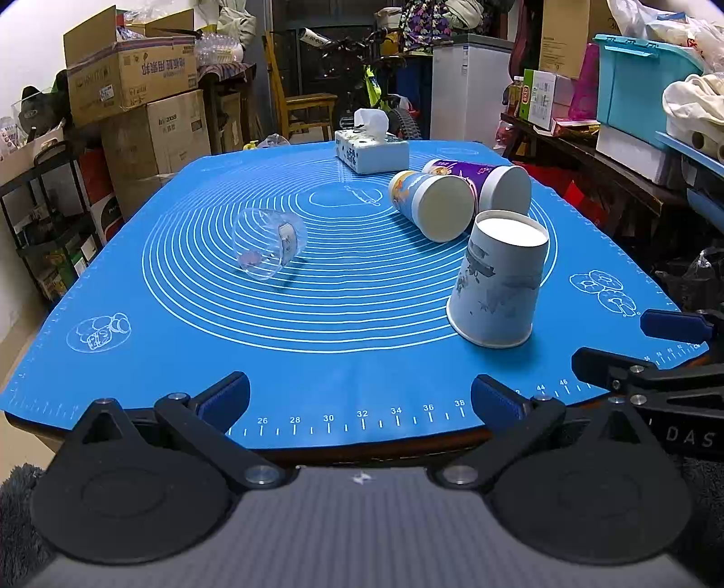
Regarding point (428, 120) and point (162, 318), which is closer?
point (162, 318)

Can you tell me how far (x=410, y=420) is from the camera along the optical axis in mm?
184

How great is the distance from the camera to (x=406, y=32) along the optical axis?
169.8 cm

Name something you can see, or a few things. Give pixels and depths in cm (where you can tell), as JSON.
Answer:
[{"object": "clear plastic cup", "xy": [269, 243]}, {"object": "purple paper cup", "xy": [488, 182], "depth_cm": 31.6}, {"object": "blue baking mat", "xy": [362, 361], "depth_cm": 22.1}]

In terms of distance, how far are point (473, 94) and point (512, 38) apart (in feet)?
2.633

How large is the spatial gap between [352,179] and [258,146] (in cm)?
163.2

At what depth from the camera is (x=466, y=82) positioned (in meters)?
1.327

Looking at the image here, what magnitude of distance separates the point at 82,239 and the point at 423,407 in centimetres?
128.5

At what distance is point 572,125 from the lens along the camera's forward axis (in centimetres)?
81.0

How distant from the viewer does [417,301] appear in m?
0.269

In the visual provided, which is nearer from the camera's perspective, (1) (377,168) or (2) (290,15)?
(1) (377,168)

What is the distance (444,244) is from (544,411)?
276mm

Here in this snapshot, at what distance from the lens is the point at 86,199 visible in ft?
2.822

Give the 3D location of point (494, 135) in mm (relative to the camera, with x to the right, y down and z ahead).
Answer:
(656, -798, 1455)

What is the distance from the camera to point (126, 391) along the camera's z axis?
0.192 m

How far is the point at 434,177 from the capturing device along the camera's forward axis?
312mm

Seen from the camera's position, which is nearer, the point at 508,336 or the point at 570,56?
the point at 508,336

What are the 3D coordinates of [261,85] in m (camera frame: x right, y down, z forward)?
(-0.678, -1.405, 1.876)
